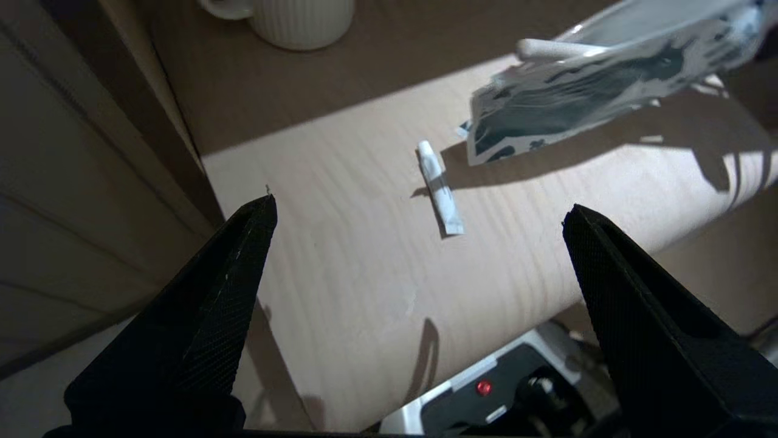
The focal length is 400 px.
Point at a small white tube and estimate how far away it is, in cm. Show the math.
Pixel: (441, 198)
Edges: (423, 141), (455, 235)
Span in pixels = sqrt((455 - 423)**2 + (235 - 141)**2) = 99 px
Physical span ~ 7.5 cm
Distance = focal length * physical span / span in pixels = 400 * 7.5 / 99 = 30.3 cm
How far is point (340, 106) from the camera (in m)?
0.30
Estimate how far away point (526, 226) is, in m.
0.29
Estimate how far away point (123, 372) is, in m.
0.07
